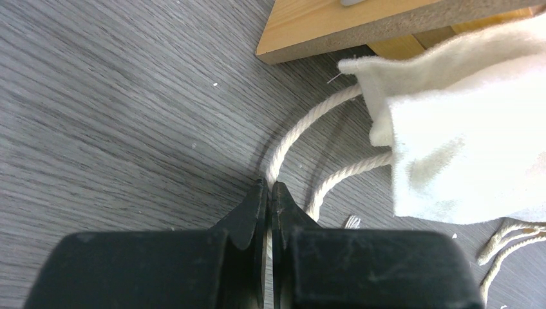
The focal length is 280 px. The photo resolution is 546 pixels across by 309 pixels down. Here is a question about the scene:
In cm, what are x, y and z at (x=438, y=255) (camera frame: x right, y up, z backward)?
(2.0, -1.2, -3.2)

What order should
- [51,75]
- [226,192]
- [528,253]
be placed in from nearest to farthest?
[51,75]
[226,192]
[528,253]

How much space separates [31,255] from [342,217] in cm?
16.3

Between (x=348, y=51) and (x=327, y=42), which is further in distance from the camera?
(x=348, y=51)

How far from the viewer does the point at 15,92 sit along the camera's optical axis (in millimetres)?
94

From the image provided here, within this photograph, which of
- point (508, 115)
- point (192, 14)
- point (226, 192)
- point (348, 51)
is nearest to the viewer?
point (508, 115)

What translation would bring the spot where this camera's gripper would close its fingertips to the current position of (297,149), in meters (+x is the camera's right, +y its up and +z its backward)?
(0.016, 0.022, -0.012)

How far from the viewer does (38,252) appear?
0.104 metres

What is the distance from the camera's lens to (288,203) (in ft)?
0.364

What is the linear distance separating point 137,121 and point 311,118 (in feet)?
0.288

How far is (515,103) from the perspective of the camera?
2.39 inches

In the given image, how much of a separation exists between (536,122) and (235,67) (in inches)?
4.40

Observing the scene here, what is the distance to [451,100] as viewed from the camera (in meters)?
0.063

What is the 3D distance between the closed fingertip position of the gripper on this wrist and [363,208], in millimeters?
88

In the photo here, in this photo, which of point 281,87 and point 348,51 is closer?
point 281,87

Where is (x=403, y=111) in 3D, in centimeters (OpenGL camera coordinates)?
(3.0, 1.1, -6.5)

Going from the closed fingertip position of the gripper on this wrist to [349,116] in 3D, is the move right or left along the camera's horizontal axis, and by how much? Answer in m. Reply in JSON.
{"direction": "right", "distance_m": 0.052}

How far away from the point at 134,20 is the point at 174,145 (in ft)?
0.171

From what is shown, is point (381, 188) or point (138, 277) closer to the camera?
point (138, 277)

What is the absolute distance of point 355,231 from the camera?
35 millimetres

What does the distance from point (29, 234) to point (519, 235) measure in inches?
18.68

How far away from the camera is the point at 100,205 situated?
0.370ft

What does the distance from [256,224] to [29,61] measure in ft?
0.315

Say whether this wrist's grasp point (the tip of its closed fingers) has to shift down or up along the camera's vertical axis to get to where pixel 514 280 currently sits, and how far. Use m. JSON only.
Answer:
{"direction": "down", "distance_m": 0.167}

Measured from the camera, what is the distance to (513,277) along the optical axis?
40.4 cm

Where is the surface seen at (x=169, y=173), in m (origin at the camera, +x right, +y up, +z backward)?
(-0.047, -0.008, -0.125)

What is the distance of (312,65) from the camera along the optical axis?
0.520ft
